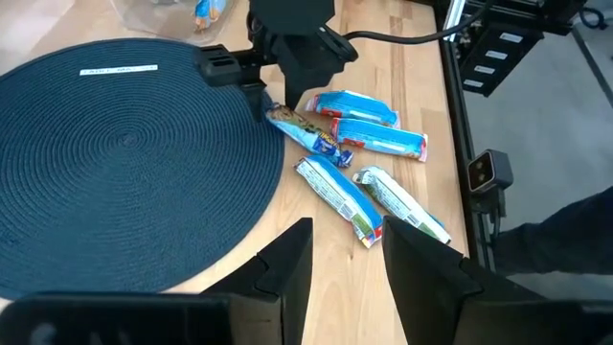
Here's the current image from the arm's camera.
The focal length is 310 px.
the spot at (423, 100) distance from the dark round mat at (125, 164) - 43.5 centimetres
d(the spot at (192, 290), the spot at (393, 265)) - 26.3 centimetres
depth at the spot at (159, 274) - 30.0 centimetres
